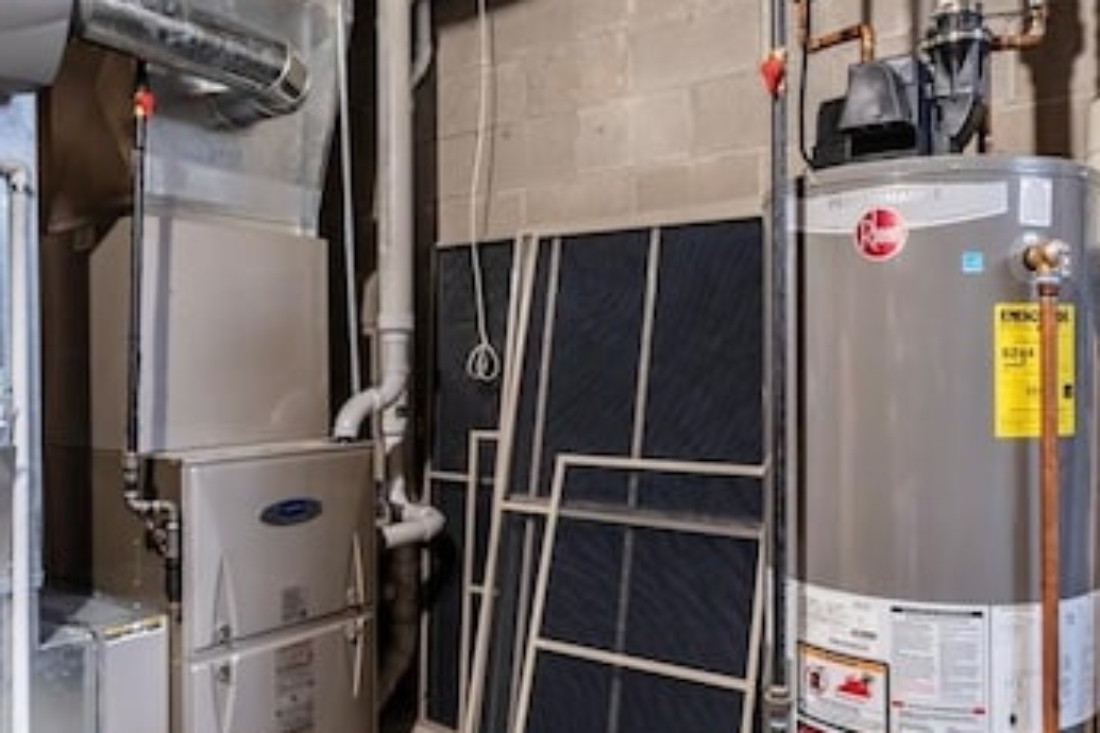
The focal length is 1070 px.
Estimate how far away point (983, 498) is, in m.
1.489
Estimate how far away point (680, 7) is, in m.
2.554
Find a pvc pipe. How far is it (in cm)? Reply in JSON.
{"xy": [17, 495], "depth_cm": 201.9}
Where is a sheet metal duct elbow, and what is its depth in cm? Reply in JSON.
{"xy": [189, 46], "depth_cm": 218.4}
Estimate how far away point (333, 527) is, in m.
2.462
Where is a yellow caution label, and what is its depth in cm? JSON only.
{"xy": [1031, 371], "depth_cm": 148.5}
